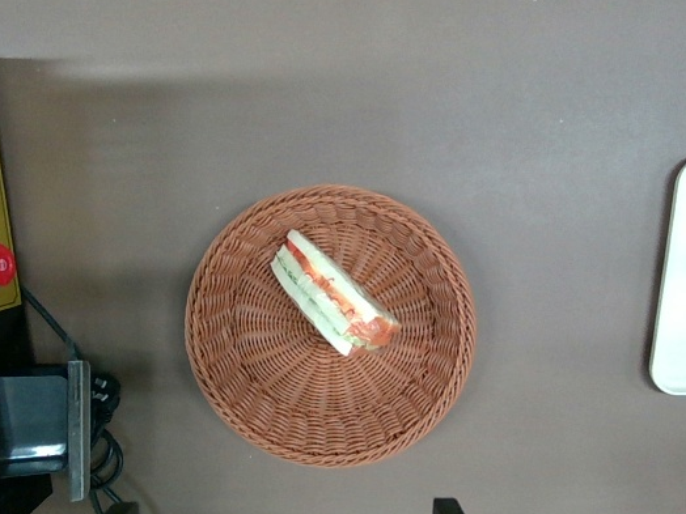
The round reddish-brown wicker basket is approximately 29 centimeters in width.
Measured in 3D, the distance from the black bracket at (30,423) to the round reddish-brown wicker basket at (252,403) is 23 centimeters.
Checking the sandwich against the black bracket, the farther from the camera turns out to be the black bracket.
